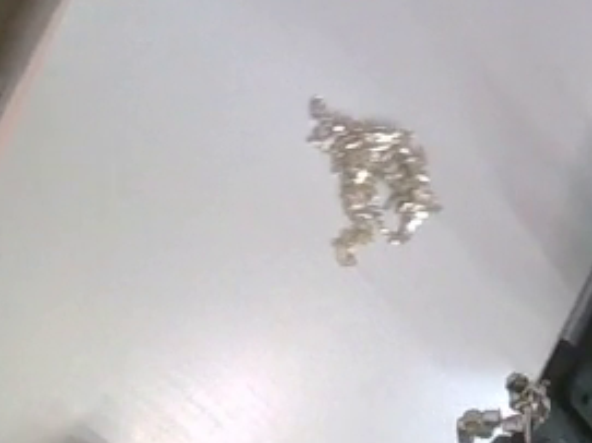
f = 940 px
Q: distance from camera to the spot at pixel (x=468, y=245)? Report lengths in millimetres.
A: The range from the camera to the spot at pixel (x=468, y=245) is 493 mm.
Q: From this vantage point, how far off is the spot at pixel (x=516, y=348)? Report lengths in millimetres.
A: The spot at pixel (x=516, y=348) lies at roughly 504 mm from the camera.
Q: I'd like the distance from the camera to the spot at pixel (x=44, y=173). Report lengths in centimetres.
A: From the viewpoint of this photo, the spot at pixel (x=44, y=173) is 37.3 cm away.
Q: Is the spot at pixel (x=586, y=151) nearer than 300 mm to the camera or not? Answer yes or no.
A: no
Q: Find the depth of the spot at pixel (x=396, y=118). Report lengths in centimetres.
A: In this image, the depth of the spot at pixel (x=396, y=118) is roughly 47.4 cm.
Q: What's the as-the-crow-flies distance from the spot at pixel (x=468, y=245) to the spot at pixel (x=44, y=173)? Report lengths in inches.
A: A string stretched from the spot at pixel (x=468, y=245) to the spot at pixel (x=44, y=173) would measure 8.5 in.
